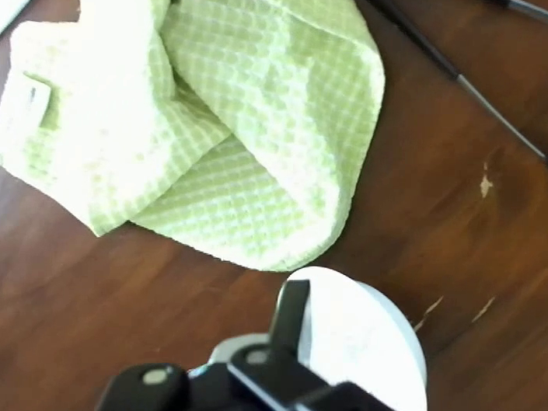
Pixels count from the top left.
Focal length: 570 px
Question: From where this photo was taken, how far away is the spot at (285, 220)? Answer in a sentence.
Answer: Relative to the camera, the spot at (285, 220) sits at a depth of 41.8 cm.

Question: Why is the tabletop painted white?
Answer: It isn't white; it's brown.

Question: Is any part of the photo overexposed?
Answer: Yes, the brightest areas are washed out.

Question: What distance is the point at (362, 341) from the camera at? Answer in a sentence.
Answer: The distance from the camera to the point at (362, 341) comes out to 35.6 cm.

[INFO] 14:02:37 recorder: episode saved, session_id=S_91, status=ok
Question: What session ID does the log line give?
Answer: S_91

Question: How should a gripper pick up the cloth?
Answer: Pinch a raised fold of the fabric and lift it gently off the table.

Question: depth from camera for the yellow-green cloth at (263, 147)
Answer in a sentence.
Answer: The image puts the yellow-green cloth at (263, 147) at a depth of 39.9 cm.

Question: How far is the spot at (85, 29) from where the picture was taken? Answer in a sentence.
Answer: The distance between the lens and the spot at (85, 29) is 43.3 cm.

